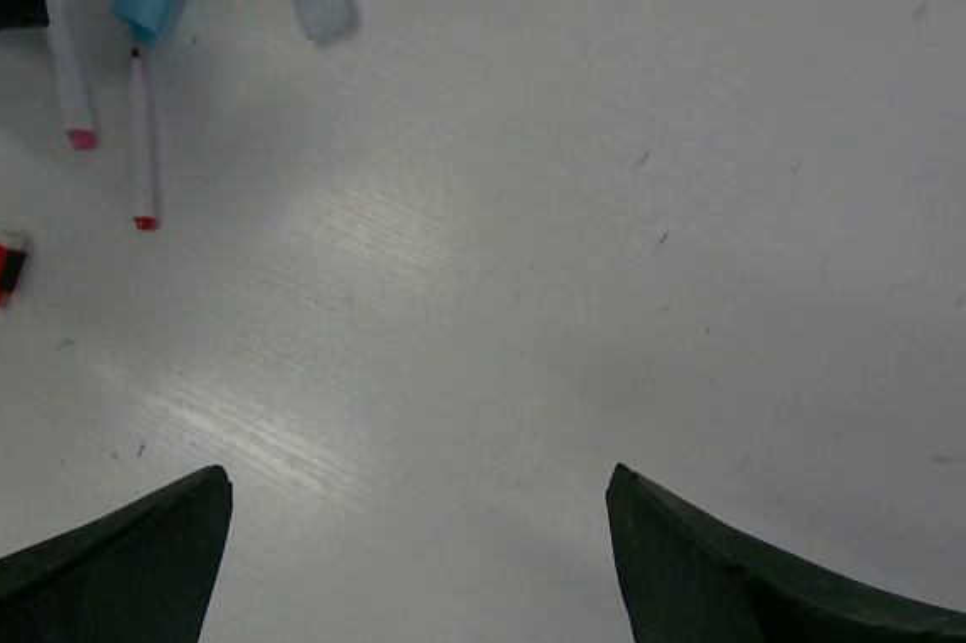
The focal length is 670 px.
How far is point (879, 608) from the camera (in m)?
0.073
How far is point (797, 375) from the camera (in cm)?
28.0
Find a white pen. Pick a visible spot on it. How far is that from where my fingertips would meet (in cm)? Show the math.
Where the fingertips would meet: at (414, 484), depth ≈ 14.9 cm
White pen: at (146, 206), depth ≈ 32.5 cm
Ahead = object depth - fingertip depth = 32.5 - 14.9 = 17.6 cm
Right of the fingertips ≈ -13.9 cm
Down from the fingertips ≈ -11.5 cm
Straight-line distance = √(ahead² + right² + down²) = √(17.6² + (-13.9)² + (-11.5)²) = 25.2 cm
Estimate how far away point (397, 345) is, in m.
0.310
